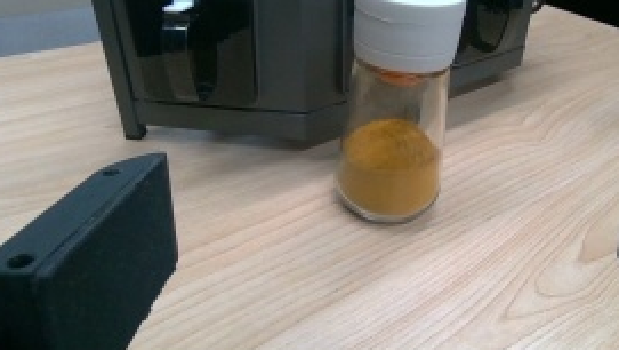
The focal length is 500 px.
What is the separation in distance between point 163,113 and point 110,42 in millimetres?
68

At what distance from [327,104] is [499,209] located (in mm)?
155

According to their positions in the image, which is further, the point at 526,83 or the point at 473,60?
the point at 526,83

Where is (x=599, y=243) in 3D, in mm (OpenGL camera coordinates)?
(200, -47, -332)

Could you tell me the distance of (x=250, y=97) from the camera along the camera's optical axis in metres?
0.38

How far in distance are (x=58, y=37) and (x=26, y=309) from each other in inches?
69.39

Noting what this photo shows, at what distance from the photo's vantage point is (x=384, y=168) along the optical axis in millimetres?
320

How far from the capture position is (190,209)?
0.36 m

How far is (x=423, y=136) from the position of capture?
311 millimetres

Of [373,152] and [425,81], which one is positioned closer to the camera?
[425,81]

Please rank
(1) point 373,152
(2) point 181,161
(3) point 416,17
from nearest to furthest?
(3) point 416,17, (1) point 373,152, (2) point 181,161

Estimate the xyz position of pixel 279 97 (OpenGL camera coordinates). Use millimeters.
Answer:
(-22, 60, -381)

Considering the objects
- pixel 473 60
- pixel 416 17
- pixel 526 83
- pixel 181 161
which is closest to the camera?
pixel 416 17

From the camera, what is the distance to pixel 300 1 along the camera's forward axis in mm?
335

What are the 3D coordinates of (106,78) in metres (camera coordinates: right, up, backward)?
(-0.218, 0.104, -0.543)

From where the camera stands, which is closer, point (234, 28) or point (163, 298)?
point (163, 298)

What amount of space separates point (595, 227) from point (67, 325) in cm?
36.9

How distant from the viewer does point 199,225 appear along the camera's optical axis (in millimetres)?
345

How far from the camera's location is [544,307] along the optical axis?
28.7 cm

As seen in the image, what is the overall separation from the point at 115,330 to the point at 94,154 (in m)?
0.37

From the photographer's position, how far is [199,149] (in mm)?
426

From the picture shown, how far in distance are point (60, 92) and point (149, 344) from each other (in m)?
0.34

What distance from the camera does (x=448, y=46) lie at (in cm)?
27.4
